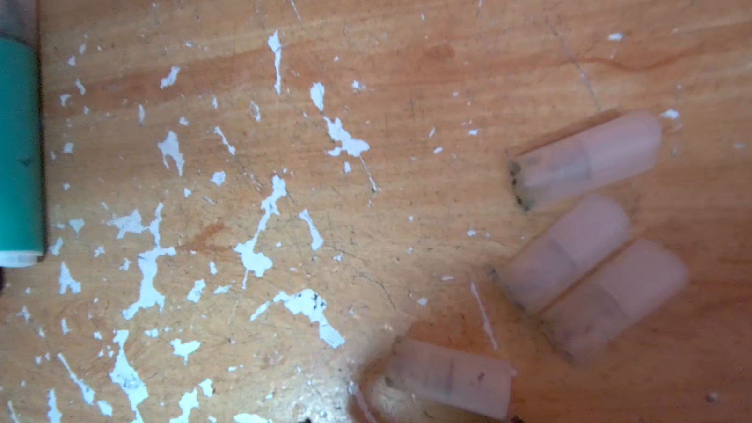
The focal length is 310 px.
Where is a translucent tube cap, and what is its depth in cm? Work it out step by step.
Position in the image: (611, 151)
Edge pixels: (577, 133), (598, 187)
Span in pixels = √((598 - 577)² + (187 - 133)²) = 58 px
Actual span ≈ 1.5 cm
Distance from the camera = focal length · actual span / span in pixels = 310 · 1.5 / 58 = 8.0 cm
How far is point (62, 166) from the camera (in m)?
0.149
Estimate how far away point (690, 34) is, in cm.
9.0
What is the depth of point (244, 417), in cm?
12.1
